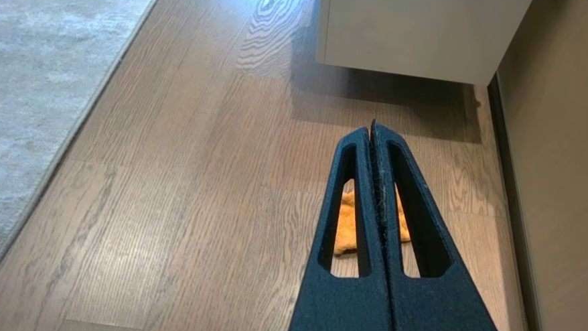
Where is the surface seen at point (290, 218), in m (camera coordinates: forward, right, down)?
(0.829, -0.008, 0.100)

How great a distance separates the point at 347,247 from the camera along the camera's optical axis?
773 millimetres

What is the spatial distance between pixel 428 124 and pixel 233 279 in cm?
56.1

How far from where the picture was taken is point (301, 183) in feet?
2.868

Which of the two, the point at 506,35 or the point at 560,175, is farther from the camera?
the point at 506,35

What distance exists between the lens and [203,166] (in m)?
0.896

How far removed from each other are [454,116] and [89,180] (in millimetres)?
810

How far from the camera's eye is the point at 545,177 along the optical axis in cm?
69.2

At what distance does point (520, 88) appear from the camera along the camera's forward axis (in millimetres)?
822

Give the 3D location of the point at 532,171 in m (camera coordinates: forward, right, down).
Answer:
(0.740, 0.431, 0.010)

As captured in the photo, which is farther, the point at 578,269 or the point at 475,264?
the point at 475,264

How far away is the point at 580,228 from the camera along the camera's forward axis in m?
0.585

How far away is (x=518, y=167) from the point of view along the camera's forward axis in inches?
31.39

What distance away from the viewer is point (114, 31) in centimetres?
112.2

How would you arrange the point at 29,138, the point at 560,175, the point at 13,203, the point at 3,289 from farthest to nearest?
the point at 29,138, the point at 13,203, the point at 3,289, the point at 560,175

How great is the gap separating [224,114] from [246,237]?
31.2 cm

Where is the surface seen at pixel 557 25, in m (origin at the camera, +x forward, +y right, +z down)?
(0.713, 0.468, -0.250)

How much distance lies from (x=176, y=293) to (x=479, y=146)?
705mm

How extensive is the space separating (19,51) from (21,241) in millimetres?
519

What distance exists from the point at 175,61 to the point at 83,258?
20.25 inches

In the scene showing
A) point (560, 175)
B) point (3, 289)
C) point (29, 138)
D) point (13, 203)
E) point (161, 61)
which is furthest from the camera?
point (161, 61)

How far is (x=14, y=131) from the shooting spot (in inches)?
36.63

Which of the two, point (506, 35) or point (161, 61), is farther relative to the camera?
point (161, 61)
